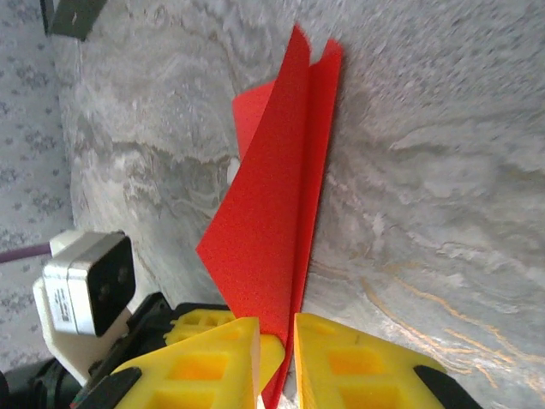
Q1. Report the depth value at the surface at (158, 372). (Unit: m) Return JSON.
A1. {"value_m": 0.063}

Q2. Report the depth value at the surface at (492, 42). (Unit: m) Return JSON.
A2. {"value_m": 0.105}

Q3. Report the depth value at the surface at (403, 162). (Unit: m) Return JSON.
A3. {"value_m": 0.132}

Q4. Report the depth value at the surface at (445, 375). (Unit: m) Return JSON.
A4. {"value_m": 0.060}

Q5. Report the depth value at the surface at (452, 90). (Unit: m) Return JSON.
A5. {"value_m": 0.115}

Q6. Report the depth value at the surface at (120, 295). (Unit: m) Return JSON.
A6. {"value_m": 0.183}

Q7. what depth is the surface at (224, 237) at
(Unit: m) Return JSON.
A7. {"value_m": 0.142}

